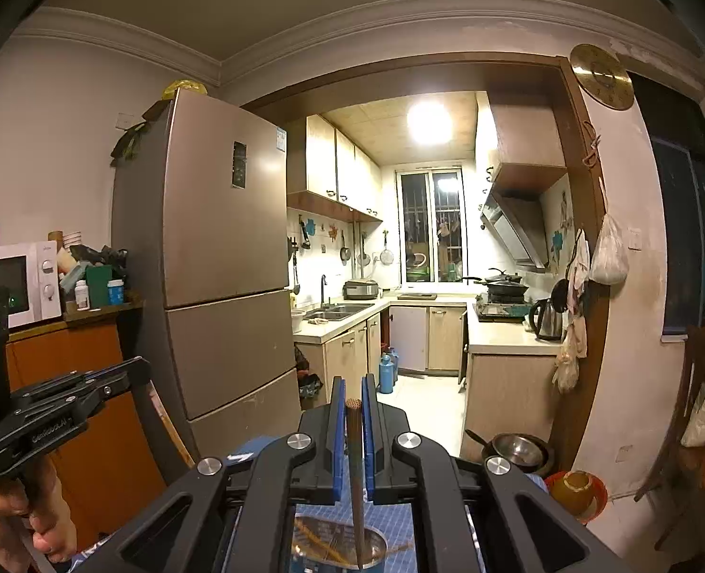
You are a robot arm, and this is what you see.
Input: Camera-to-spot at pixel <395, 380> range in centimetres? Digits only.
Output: 277
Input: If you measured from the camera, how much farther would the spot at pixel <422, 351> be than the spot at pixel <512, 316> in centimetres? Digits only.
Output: 113
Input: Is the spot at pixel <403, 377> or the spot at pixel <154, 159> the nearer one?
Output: spot at pixel <154, 159>
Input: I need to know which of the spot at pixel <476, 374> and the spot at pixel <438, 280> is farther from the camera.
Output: spot at pixel <438, 280>
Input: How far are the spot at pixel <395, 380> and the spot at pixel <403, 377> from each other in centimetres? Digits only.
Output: 16
